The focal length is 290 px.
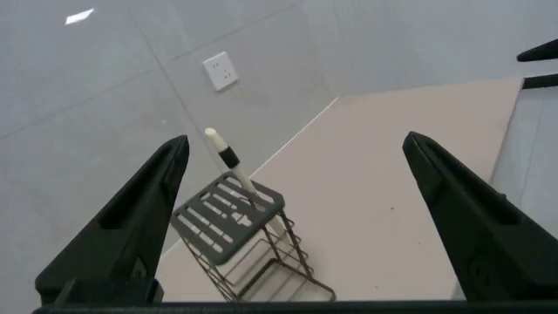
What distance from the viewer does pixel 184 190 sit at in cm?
72.5

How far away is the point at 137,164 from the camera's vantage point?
641 mm
